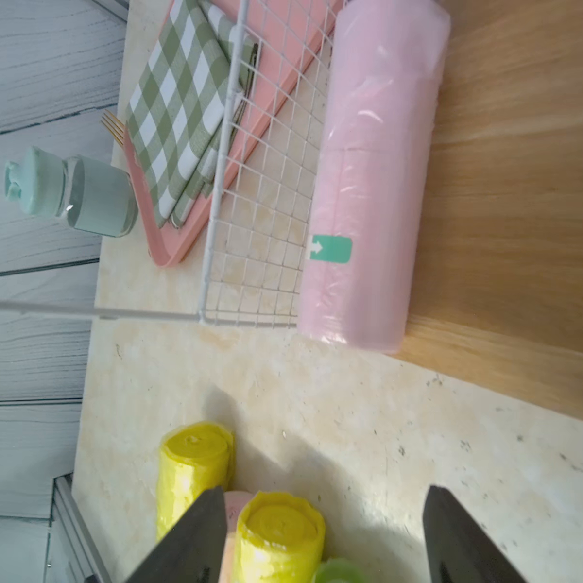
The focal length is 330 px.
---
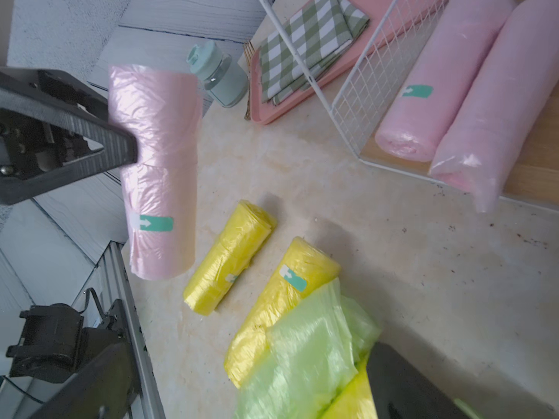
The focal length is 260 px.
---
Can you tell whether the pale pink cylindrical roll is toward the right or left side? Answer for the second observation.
right
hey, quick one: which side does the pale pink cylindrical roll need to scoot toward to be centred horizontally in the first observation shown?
left
